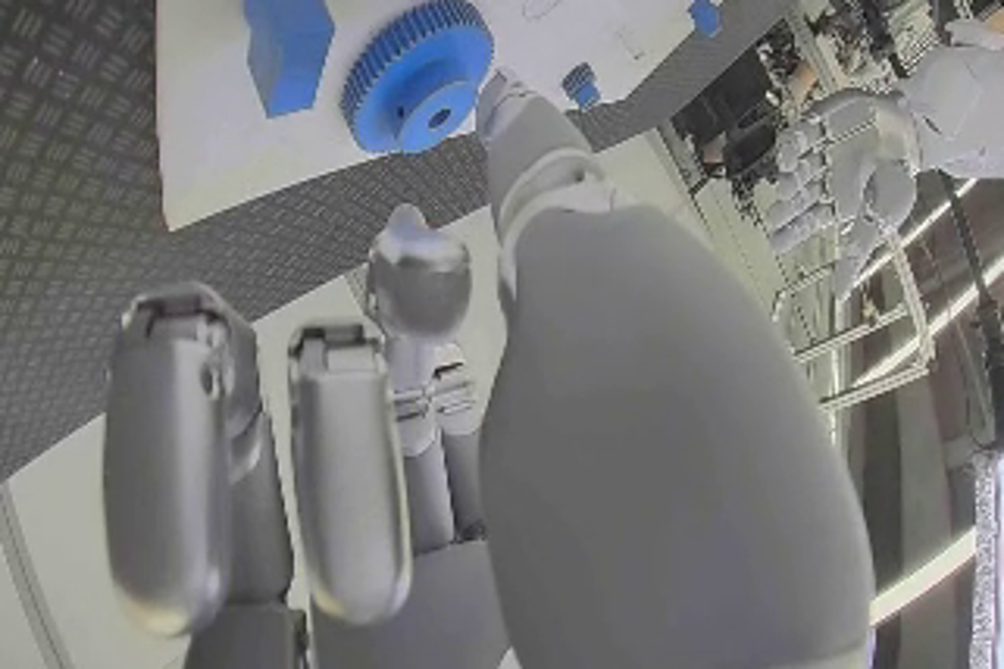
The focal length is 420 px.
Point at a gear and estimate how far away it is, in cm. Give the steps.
Position in the image: (417, 79)
Endpoints: (347, 130), (487, 30)
Apparent span = √((487 − 347)² + (130 − 30)²) = 172 px
Actual span ≈ 5.7 cm
Distance = focal length × actual span / apparent span = 420 × 5.7 / 172 = 13.9 cm
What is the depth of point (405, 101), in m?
0.135
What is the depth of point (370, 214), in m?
0.244
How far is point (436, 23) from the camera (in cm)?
12.5
